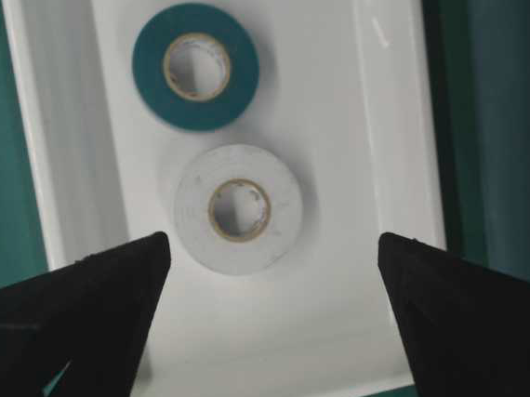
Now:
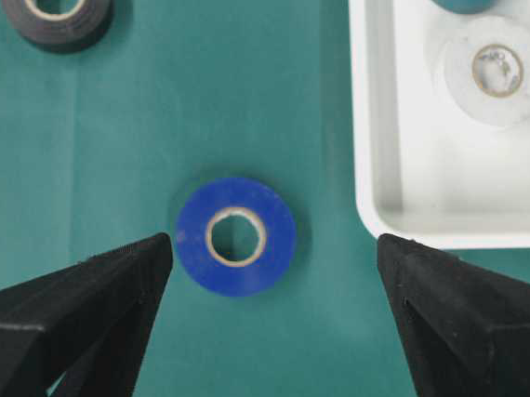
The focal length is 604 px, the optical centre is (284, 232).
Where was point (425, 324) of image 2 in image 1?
on the gripper
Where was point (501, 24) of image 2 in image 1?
[240, 153]
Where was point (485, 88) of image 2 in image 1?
[227, 233]
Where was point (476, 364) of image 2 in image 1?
on the gripper
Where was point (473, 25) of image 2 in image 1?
[206, 160]
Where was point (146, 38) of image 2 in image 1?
out of view
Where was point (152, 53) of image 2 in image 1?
out of view
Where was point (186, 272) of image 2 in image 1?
out of view
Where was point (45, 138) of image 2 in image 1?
out of view
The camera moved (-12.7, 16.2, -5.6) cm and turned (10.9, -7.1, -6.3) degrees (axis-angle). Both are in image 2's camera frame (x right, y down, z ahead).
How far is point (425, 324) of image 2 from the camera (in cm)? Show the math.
In image 1: it moves with the camera, so can't triangulate
Depth by eye ≈ 13.0 cm
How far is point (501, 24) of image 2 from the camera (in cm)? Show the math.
In image 1: (240, 153)
Lens distortion: small
Corrected for the turn = (240, 153) rotated by (-10.9, 7.1, 6.3) degrees = (318, 268)
Parallax in y = 268 - 24 = 244 px
Pixels from centre = 268 - 232 = 36 px
Depth = (focal length * move down - pixels from centre * move ahead) / parallax = (604 * 16.2 - 36 * (-5.6)) / 244 = (9784.8 - (-201.6)) / 244 = 9986.4 / 244 = 40.9 cm
